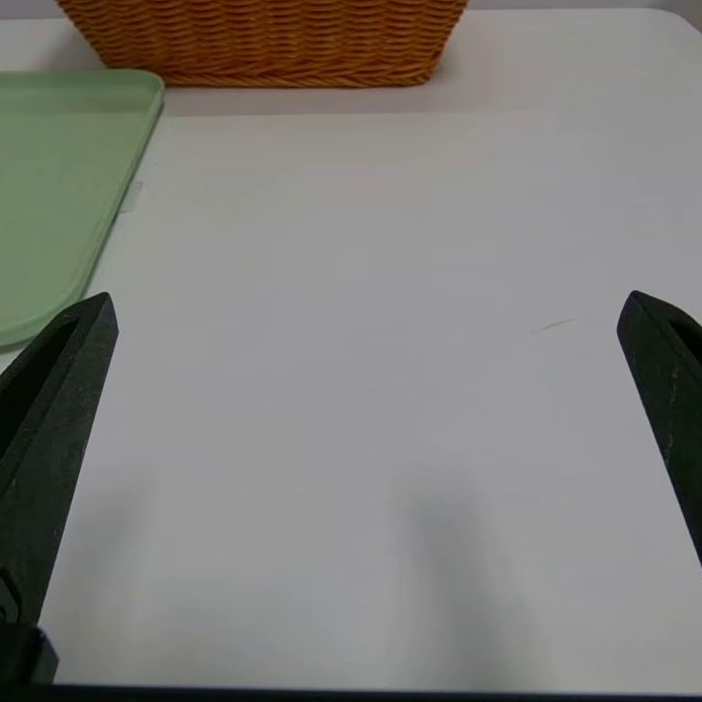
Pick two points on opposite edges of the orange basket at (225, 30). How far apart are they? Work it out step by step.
Physical size ≈ 23.7 cm
Edge pixels: (80, 30), (451, 30)
Size in pixels = 451 - 80 = 371 px
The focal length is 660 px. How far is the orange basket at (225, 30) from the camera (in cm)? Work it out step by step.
Distance from the camera = focal length × physical size / size in pixels = 660 × 23.7 / 371 = 42.2 cm
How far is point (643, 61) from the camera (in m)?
0.476
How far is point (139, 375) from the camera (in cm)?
24.9
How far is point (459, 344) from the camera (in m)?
0.260
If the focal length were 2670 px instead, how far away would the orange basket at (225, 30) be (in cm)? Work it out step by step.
Distance from the camera = focal length × physical size / size in pixels = 2670 × 23.7 / 371 = 170.6 cm
